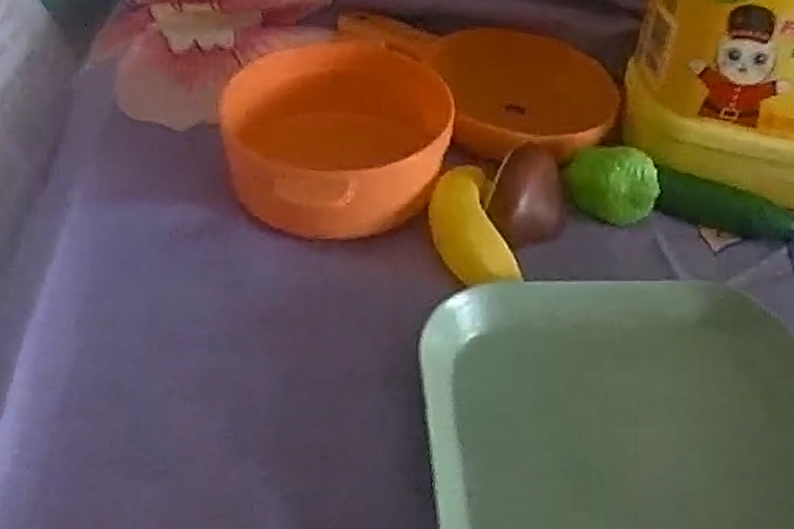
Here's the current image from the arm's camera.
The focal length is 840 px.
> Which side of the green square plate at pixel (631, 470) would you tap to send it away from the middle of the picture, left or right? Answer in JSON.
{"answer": "left"}
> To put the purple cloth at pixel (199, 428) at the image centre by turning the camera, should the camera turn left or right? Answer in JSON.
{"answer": "left"}
